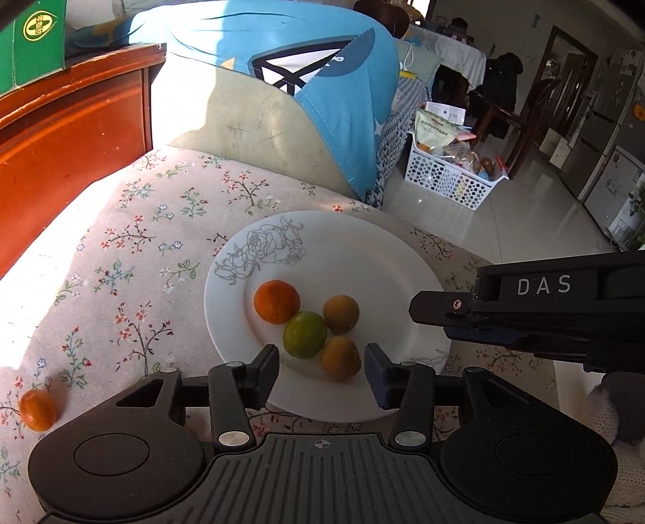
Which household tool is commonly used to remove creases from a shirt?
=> An iron
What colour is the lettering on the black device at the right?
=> White
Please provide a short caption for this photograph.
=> Gripper above a floral tablecloth
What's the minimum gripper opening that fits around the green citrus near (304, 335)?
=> 29 millimeters
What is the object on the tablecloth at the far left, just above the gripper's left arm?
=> It is a small orange fruit.
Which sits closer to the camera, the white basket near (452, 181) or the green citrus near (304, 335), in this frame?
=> the green citrus
